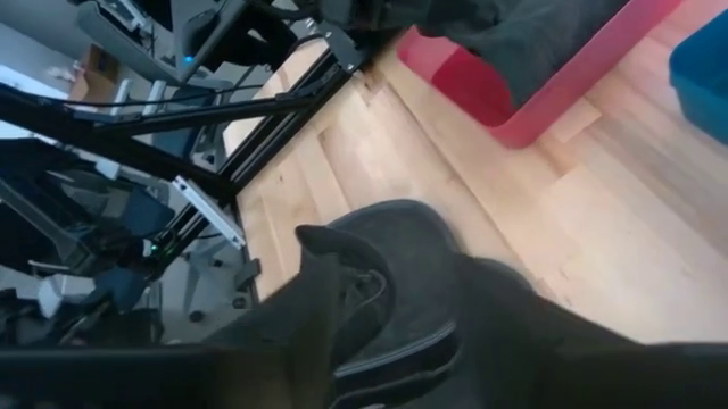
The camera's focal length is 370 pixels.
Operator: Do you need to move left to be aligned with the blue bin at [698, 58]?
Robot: No
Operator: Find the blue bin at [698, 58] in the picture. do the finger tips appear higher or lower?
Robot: Lower
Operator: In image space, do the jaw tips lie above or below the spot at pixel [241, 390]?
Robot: Above
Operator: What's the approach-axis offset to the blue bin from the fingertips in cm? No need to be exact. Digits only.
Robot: 19
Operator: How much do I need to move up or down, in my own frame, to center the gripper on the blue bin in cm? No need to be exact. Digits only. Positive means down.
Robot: -6
